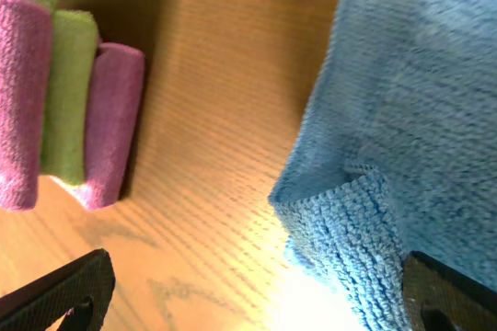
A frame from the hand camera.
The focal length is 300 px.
> Tapping the lime-green cloth at pixel (75, 26) on its left edge sends it which way, toward the centre or away from the centre of the image?
a: away from the centre b: toward the centre
b
> For a narrow frame that holds only half the photo, left or right, which half should go in so the part of the blue cloth at pixel (416, 175) is excluded?
a: left b: right
a
> Which vertical line of a 3x3 composition grid lies closer to the lime-green cloth at pixel (75, 26): left or right?
a: left b: right
a
